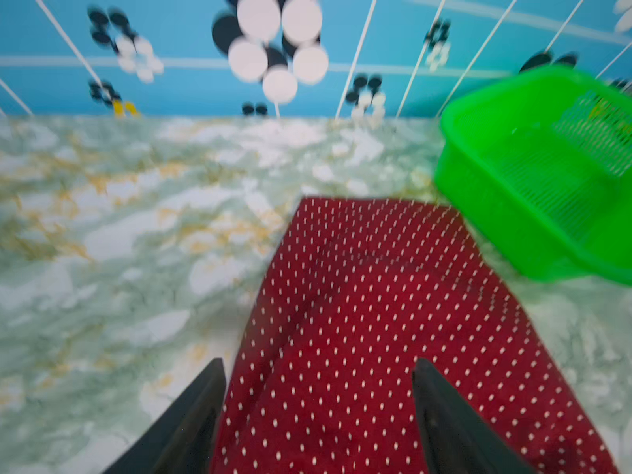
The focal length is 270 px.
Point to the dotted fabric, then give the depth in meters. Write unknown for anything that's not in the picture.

(372, 307), 0.27 m

